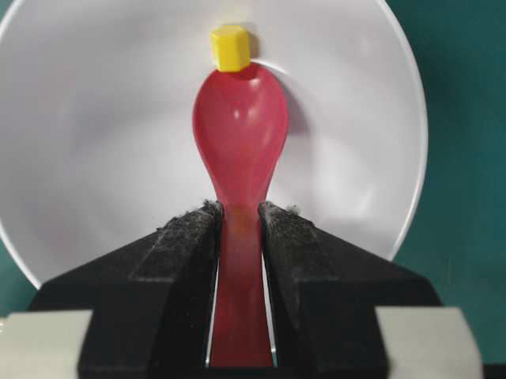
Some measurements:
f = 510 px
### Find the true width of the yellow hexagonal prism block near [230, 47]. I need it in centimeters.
About 1.6 cm.

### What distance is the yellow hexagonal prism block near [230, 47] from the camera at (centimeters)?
About 19.7 cm.

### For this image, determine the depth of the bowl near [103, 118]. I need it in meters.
About 0.220 m.

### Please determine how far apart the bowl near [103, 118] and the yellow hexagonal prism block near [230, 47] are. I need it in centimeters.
About 6.4 cm.

